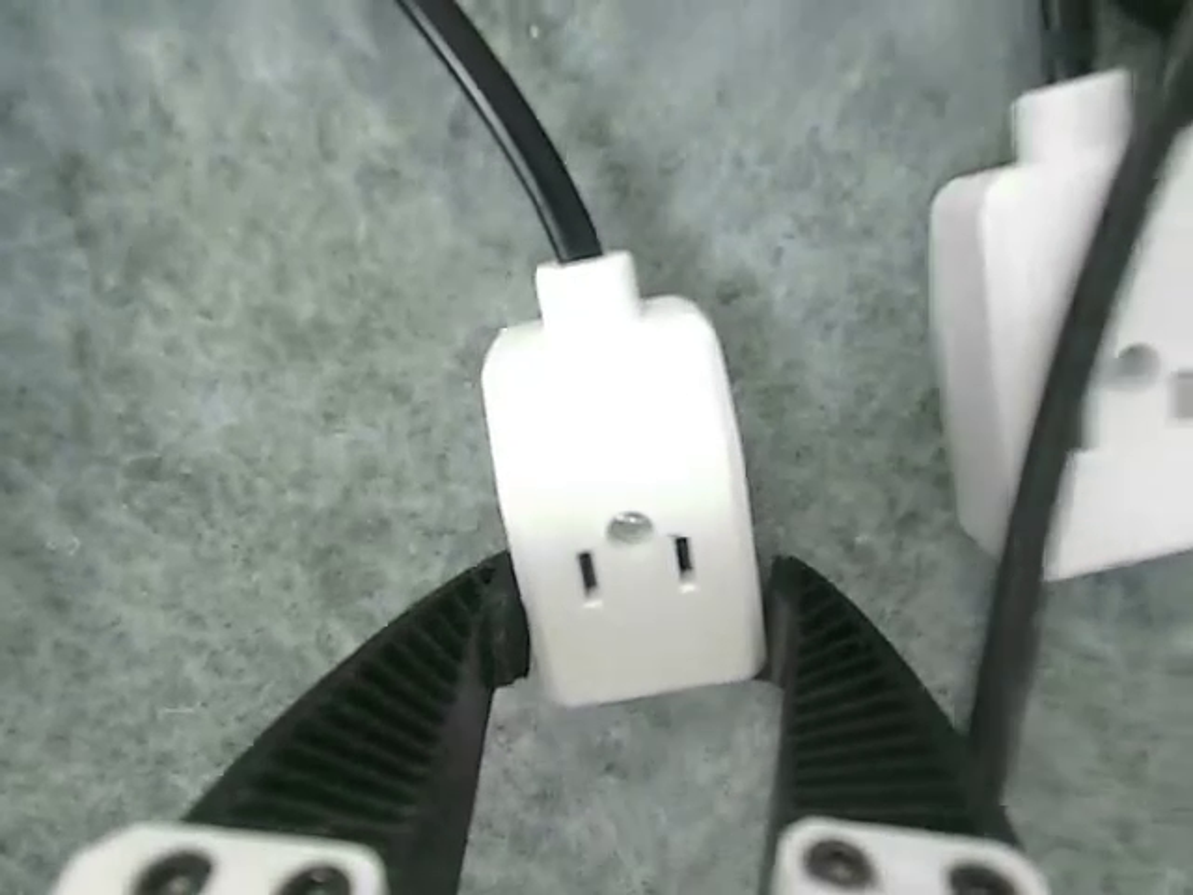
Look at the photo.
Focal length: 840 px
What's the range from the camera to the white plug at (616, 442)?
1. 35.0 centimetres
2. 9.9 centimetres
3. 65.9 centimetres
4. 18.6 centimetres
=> 2
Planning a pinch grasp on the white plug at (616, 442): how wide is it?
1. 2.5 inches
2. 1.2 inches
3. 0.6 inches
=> 2
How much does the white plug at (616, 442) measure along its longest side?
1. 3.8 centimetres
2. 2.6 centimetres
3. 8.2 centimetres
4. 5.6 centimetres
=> 4
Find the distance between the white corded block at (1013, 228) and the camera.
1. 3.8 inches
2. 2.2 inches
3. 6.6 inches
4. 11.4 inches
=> 1
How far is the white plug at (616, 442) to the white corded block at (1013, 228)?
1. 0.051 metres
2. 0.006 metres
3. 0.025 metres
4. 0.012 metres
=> 1
